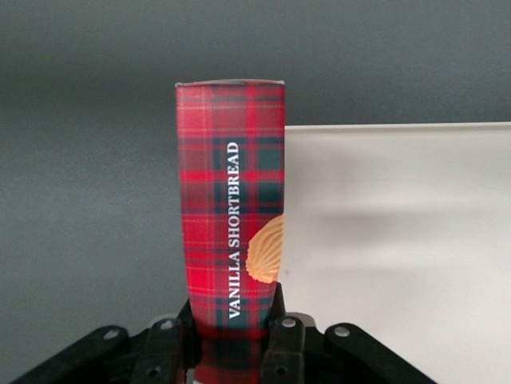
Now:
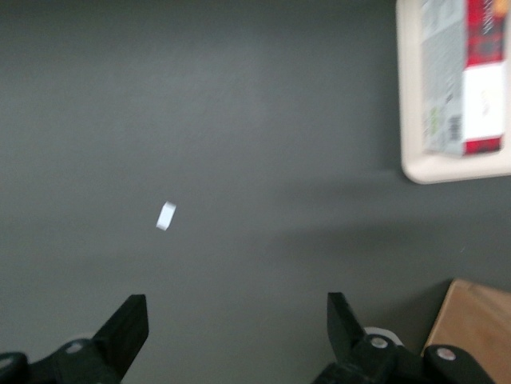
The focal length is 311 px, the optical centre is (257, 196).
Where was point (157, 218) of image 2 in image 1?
out of view
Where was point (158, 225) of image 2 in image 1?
out of view
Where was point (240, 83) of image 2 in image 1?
out of view
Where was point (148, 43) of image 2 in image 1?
out of view
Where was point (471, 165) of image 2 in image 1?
out of view
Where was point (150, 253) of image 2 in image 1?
out of view
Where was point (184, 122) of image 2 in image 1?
out of view
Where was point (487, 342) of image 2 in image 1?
out of view
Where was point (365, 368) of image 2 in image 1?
on the gripper
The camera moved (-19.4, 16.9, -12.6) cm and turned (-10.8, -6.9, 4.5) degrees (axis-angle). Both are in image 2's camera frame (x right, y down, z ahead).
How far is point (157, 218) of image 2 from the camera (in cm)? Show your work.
Match in image 1: out of view, so can't triangulate
Depth ≈ 47.9 cm
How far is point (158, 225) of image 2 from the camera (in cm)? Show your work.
Match in image 1: out of view, so can't triangulate
Depth ≈ 48.1 cm
